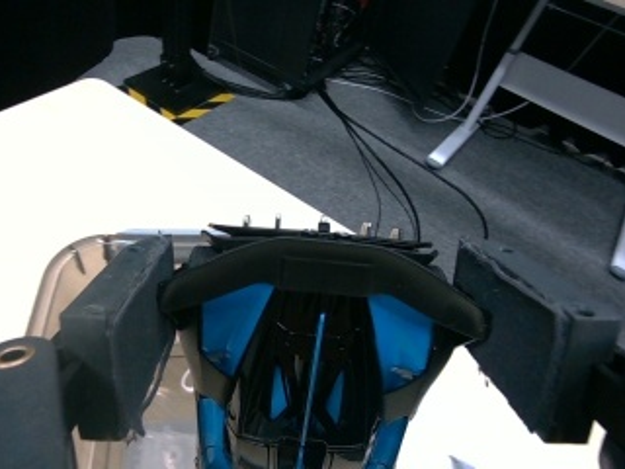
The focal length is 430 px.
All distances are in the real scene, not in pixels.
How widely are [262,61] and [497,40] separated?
1.028m

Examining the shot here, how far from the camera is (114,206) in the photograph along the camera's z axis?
1.539 ft

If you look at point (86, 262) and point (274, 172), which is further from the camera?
point (274, 172)

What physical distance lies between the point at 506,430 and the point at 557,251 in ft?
4.551

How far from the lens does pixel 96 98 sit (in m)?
0.587

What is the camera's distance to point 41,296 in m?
0.249

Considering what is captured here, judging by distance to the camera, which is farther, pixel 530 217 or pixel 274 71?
pixel 274 71

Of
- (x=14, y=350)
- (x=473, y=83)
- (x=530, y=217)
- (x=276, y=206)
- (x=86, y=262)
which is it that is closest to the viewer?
(x=14, y=350)

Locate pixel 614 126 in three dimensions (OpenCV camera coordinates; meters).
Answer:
(1.139, -0.412, 1.703)

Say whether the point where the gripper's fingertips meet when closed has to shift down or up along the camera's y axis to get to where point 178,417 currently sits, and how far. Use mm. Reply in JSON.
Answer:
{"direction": "down", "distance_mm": 145}

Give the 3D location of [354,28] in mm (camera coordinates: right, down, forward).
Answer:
(205, -1028, 2132)

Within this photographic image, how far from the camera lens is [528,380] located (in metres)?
0.076

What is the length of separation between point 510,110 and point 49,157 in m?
2.068

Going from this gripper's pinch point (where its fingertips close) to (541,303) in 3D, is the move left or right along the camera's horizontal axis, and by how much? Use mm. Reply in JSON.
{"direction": "right", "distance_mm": 38}

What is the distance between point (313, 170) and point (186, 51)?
70.5 cm

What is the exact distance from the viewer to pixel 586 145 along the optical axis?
208.3cm

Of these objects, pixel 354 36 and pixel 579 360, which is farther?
pixel 354 36

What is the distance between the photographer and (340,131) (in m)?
1.800

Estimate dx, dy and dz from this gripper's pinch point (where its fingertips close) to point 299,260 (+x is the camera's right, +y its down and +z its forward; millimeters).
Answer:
(-2, -2, -33)

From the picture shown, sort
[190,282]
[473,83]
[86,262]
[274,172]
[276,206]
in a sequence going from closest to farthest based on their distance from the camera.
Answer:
[190,282], [86,262], [276,206], [274,172], [473,83]

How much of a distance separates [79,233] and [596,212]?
77.30 inches

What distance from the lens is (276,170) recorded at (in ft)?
5.069

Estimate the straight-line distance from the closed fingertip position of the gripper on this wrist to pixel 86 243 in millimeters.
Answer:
229

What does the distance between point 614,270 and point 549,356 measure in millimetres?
1799

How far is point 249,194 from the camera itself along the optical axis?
53.3cm

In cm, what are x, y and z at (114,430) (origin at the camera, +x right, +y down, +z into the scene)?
(-3.2, 3.2, 6.6)

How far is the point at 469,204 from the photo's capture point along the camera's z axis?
5.477 ft
